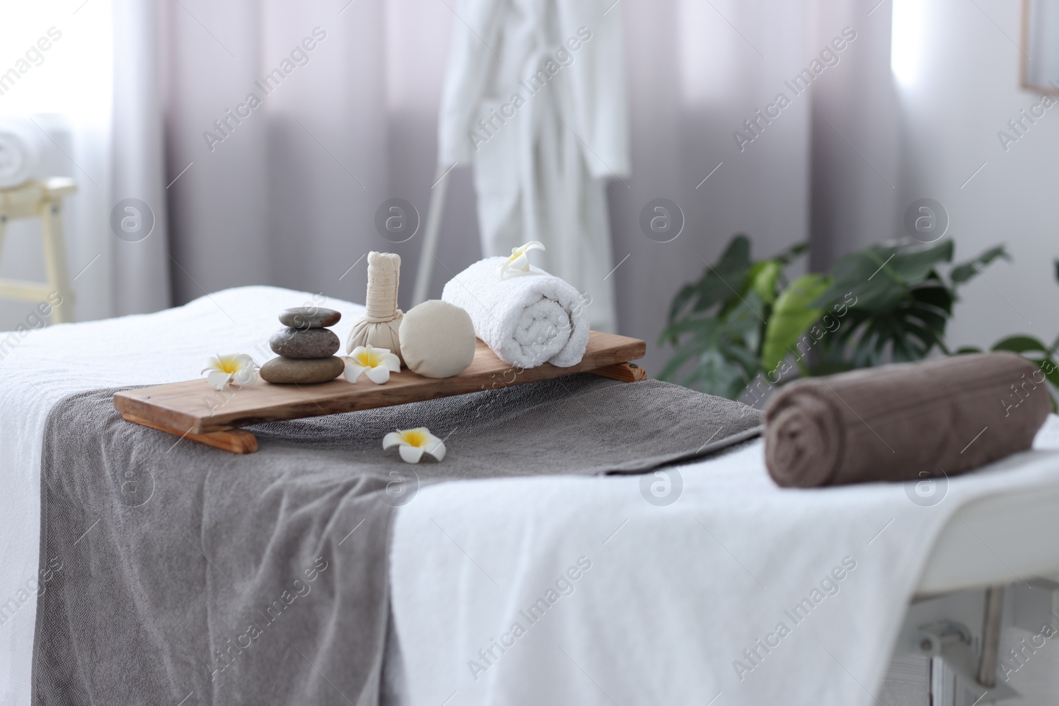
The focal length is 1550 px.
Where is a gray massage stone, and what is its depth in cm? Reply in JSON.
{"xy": [302, 370], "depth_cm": 178.4}
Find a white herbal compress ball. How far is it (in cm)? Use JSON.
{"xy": [379, 306], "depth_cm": 188.8}
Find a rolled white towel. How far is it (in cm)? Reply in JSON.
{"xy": [522, 313], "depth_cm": 187.6}
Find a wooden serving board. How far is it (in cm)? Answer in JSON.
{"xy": [343, 395], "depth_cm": 175.5}
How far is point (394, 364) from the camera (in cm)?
183.3
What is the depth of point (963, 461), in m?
1.515
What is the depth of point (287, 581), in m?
1.586
